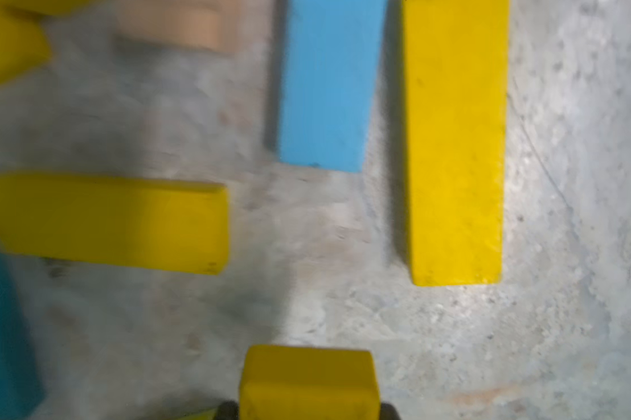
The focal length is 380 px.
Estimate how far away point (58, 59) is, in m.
0.140
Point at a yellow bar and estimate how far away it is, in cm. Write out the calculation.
Pixel: (104, 219)
Endpoints: (106, 263), (111, 177)
Size in the image = √((111 - 106)² + (263 - 177)²) = 86 px
Actual size ≈ 3.1 cm
Distance from the camera = focal length · actual size / size in the image = 380 · 3.1 / 86 = 13.7 cm
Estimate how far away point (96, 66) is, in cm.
13.9
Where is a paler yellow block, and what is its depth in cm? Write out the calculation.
Pixel: (457, 11)
Endpoints: (406, 130), (505, 130)
Size in the image = 505 - 406 = 99 px
Actual size ≈ 3.0 cm
Distance from the camera = focal length · actual size / size in the image = 380 · 3.0 / 99 = 11.5 cm
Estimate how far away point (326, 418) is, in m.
0.078
